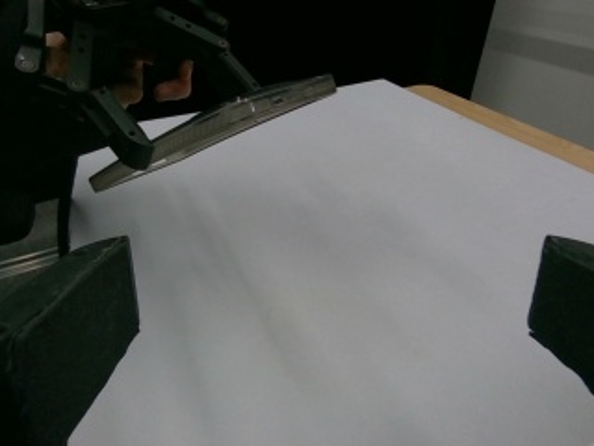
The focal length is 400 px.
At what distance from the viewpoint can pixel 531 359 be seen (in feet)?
0.798

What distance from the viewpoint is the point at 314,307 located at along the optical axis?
0.284m

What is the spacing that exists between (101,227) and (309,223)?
191mm

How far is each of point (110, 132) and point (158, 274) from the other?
0.148 metres

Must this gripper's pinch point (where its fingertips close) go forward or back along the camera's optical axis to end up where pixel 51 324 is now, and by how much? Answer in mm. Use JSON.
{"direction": "back", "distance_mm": 52}

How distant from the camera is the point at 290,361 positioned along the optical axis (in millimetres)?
249

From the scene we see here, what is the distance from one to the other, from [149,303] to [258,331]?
0.086 m

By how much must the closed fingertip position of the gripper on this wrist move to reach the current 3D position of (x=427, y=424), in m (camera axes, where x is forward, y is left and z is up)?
(0.101, -0.061, -0.101)

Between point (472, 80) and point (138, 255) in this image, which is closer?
point (138, 255)

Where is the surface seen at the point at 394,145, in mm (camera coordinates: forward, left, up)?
(490, -118, 94)

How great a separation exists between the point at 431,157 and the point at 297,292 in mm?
259

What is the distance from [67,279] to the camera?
68 mm

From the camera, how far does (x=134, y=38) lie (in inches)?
9.78

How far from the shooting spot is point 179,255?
1.098ft

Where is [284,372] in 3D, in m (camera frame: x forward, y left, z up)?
(0.243, 0.007, -0.090)

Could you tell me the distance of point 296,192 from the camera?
1.346 ft

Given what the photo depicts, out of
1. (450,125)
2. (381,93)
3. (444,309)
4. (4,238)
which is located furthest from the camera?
(381,93)

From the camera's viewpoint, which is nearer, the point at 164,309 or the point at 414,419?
the point at 414,419

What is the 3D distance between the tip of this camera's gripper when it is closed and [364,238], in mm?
238

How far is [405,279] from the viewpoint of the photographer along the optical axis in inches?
11.92

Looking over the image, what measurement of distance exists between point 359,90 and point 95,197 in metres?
0.442

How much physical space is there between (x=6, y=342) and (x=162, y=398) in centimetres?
20.2

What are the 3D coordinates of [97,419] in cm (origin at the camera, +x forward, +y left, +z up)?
(22.1, 11.0, -10.8)

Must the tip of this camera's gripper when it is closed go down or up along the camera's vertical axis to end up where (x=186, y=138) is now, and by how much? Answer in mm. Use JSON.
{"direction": "up", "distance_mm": 47}

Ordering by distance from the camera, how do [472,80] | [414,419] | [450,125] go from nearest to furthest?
[414,419] < [450,125] < [472,80]

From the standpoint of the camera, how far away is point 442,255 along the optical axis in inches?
12.73
